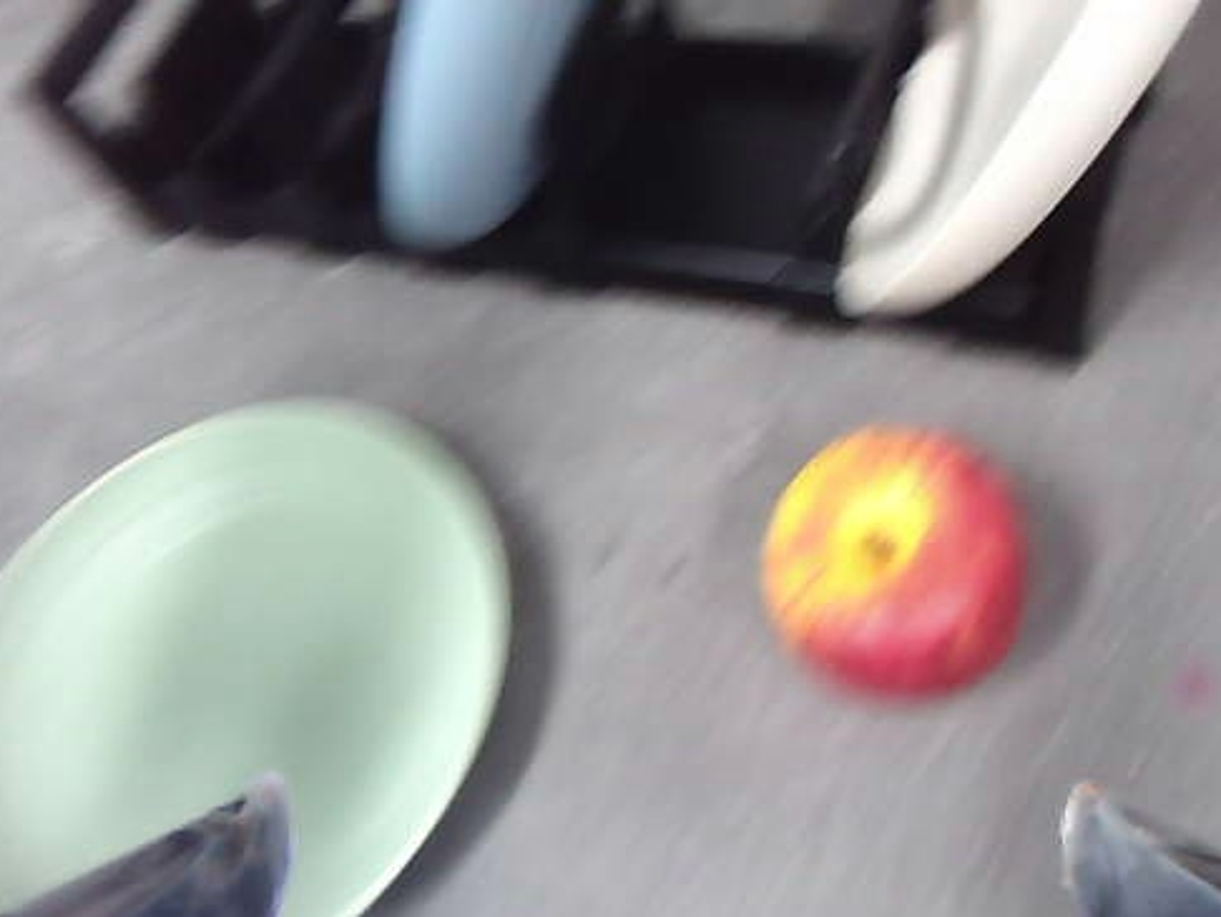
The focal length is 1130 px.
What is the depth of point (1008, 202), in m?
0.271
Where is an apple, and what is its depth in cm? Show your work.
Position in the image: (893, 558)
Opposite edges: (894, 428), (894, 692)
Apparent size = 692 - 428 = 264 px
Physical size ~ 7.0 cm
Distance = focal length * physical size / apparent size = 1130 * 7.0 / 264 = 30.0 cm
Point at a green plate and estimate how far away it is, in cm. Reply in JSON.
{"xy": [277, 591], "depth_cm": 40.2}
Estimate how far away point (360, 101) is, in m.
0.449
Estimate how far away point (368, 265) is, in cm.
46.0
